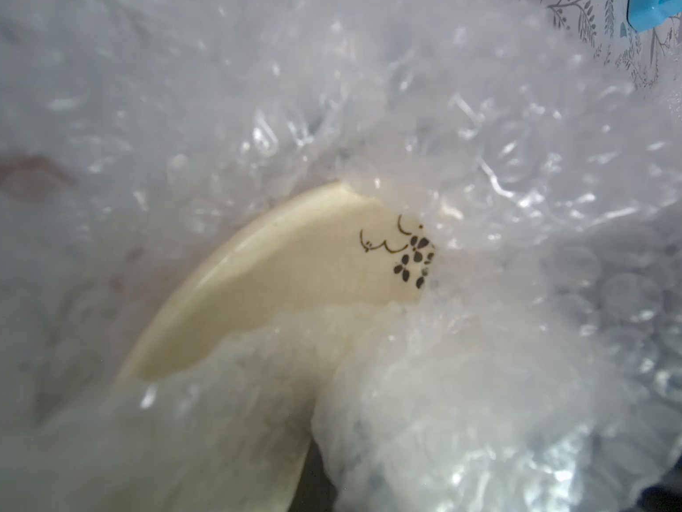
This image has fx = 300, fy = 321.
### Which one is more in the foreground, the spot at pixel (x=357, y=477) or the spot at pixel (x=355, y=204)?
The spot at pixel (x=357, y=477).

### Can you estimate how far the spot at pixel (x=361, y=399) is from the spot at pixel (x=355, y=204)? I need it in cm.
Best guess: 5.1 cm.

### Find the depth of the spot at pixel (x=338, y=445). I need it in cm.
Maybe 7.5 cm.

